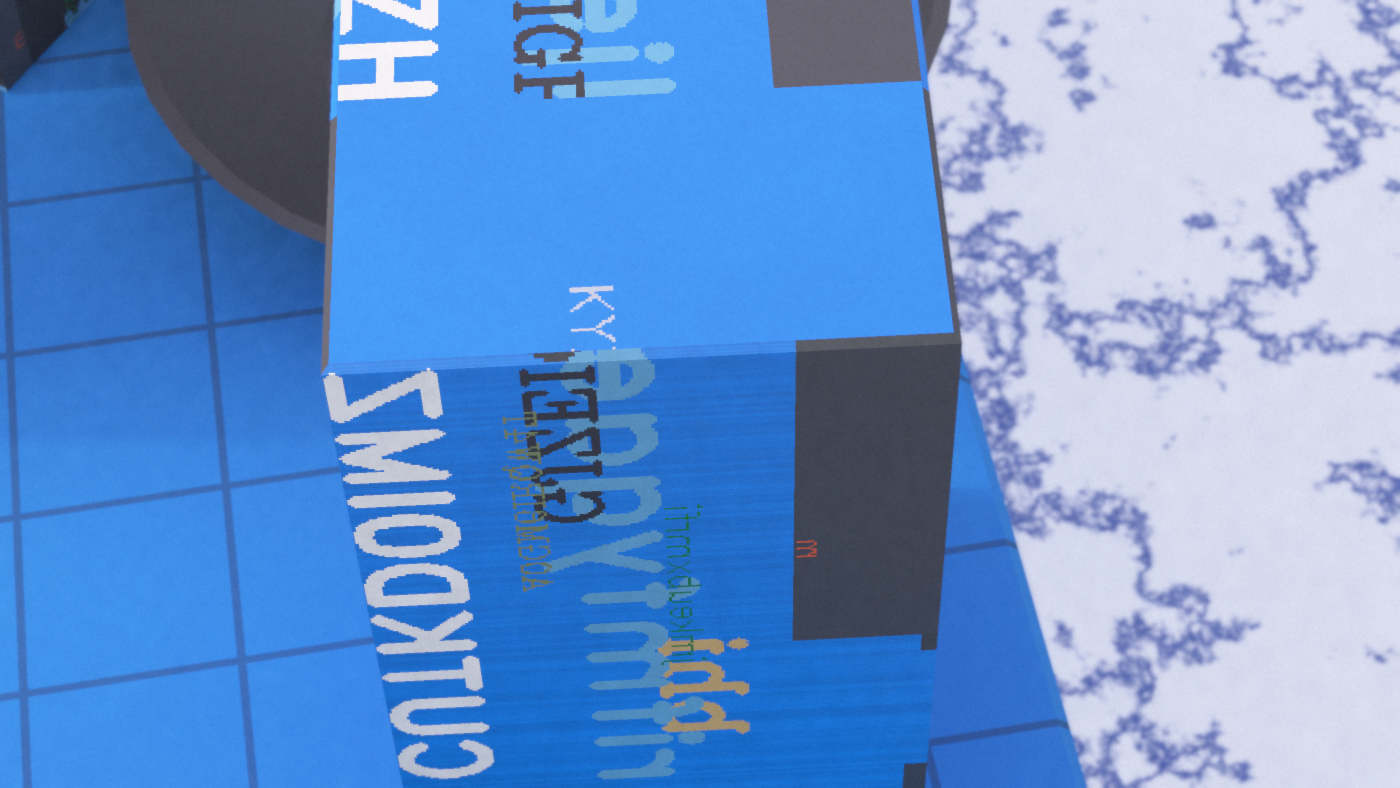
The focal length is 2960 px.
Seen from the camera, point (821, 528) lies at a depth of 31.0 cm.
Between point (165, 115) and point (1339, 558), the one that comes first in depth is point (165, 115).
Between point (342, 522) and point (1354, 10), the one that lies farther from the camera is point (1354, 10).
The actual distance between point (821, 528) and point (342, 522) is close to 17.4 cm.
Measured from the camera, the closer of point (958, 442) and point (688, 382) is point (688, 382).
